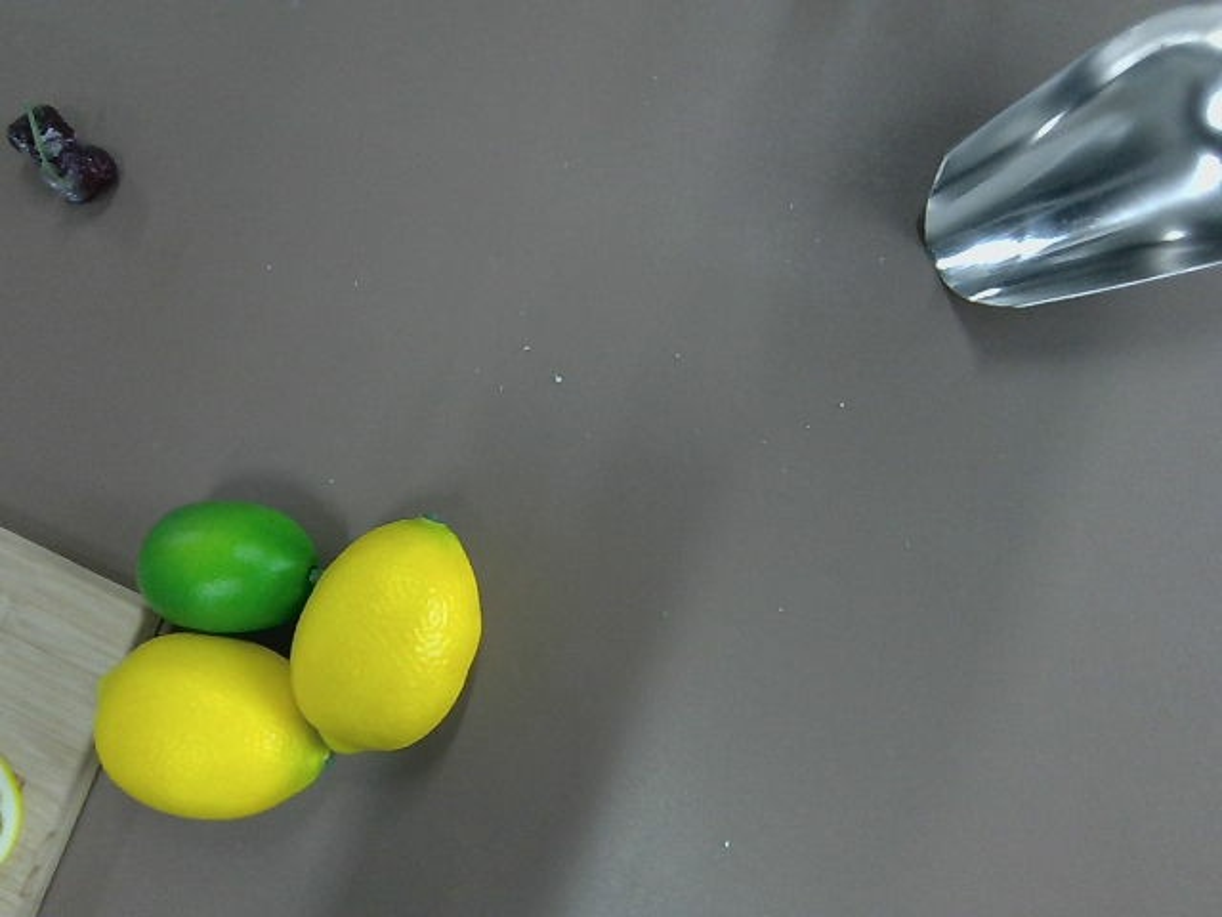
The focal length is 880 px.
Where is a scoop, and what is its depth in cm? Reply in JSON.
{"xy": [1083, 191], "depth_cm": 34.4}
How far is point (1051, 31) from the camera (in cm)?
36.9
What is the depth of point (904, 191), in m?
0.369
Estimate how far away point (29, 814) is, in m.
0.366
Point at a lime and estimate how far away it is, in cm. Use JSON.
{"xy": [226, 564], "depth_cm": 33.6}
